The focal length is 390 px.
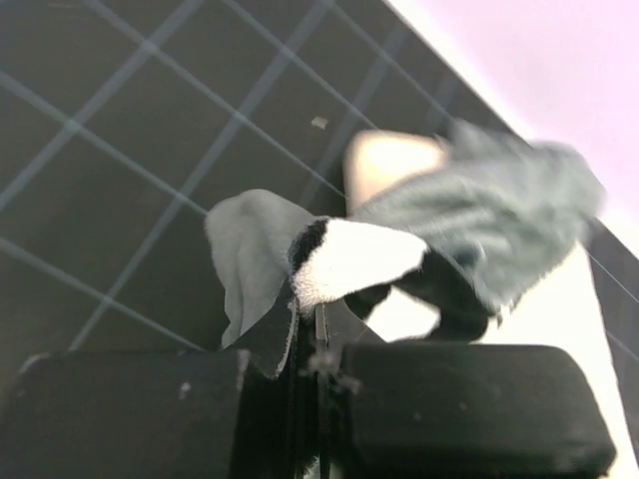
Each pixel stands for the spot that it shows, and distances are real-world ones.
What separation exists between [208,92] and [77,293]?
0.222m

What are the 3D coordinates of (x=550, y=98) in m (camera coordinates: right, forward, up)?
(0.343, 0.578, 0.214)

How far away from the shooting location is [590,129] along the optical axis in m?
0.594

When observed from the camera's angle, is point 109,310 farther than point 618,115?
No

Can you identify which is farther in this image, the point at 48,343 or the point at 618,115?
the point at 618,115

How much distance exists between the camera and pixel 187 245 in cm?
35.1

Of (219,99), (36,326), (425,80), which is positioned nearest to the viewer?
(36,326)

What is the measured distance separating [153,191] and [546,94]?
0.564m

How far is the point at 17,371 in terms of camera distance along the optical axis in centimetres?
27.5

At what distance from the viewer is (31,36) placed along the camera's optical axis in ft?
1.053

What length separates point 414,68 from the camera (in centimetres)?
54.5

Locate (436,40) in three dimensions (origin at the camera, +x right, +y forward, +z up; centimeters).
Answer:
(17.0, 56.8, 29.4)

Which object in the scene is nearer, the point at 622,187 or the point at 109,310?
the point at 109,310

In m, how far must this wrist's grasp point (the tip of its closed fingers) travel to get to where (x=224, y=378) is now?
0.116

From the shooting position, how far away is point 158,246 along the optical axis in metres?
0.339

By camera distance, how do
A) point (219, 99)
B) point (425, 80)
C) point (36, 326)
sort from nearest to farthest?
point (36, 326) → point (219, 99) → point (425, 80)

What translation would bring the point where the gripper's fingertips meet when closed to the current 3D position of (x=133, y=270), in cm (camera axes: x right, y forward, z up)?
(-15.3, 17.6, -0.6)

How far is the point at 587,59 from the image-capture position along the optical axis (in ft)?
1.686

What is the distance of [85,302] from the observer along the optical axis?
0.304 m

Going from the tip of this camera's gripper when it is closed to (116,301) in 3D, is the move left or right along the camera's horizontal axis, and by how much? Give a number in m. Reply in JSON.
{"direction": "left", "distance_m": 0.162}

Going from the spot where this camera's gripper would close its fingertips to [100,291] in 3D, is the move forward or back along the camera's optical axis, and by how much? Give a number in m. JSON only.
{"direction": "forward", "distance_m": 0.162}

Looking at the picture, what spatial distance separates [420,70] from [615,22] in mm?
230

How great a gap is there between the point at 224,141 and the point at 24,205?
0.175m

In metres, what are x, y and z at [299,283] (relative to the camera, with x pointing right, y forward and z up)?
(-0.006, 0.112, -0.012)

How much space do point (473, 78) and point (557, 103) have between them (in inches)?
5.06

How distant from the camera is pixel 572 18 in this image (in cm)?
48.1

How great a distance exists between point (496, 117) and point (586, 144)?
15.0cm
